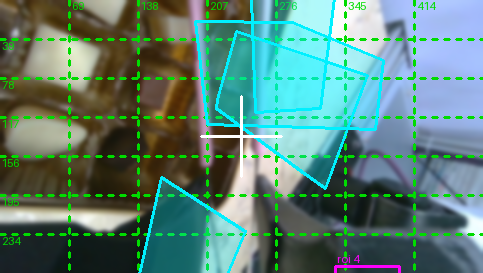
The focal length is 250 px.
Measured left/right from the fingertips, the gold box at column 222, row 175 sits 9 mm to the left.
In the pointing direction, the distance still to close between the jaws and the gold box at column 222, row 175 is 21 mm.
